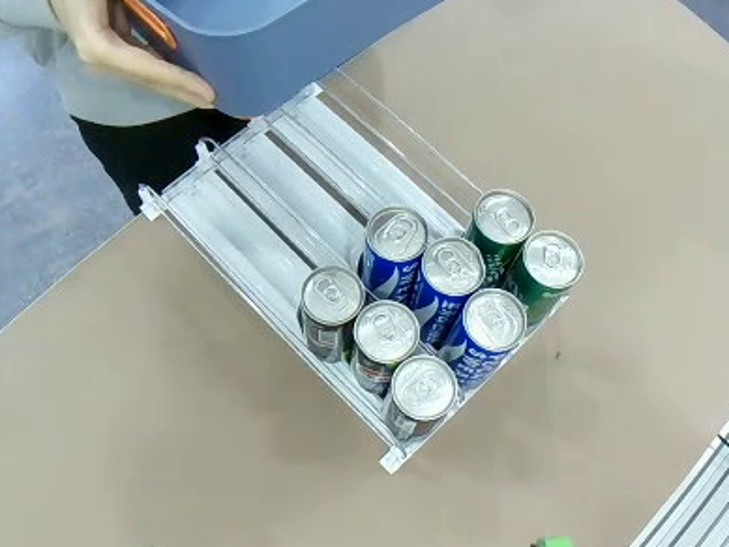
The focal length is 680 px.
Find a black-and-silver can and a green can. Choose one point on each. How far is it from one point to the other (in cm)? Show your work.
Black-and-silver can: pixel (388, 326), depth ≈ 53.0 cm
Green can: pixel (550, 265), depth ≈ 53.3 cm
Gap in the image plane ≈ 14.2 cm
Depth gap = 53.3 - 53.0 = 0.3 cm
Straight-line distance = sqrt(gap in the image plane^2 + depth gap^2) = sqrt(14.2^2 + 0.3^2) = 14.2 cm
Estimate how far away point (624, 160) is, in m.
0.729
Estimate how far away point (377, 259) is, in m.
0.542
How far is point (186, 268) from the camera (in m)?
0.672
